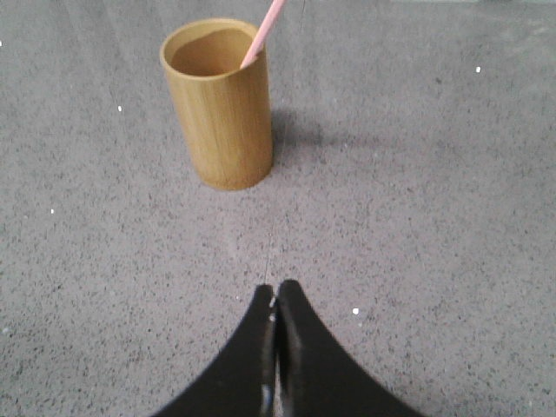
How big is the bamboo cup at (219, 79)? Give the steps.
Physical size ~ 14.7 cm
Edges: (202, 20), (250, 186)
Apparent size = sqrt((250 - 202)**2 + (186 - 20)**2) = 173 px
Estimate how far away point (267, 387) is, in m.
0.069
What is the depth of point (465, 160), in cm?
41.3
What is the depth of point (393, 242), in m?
0.359
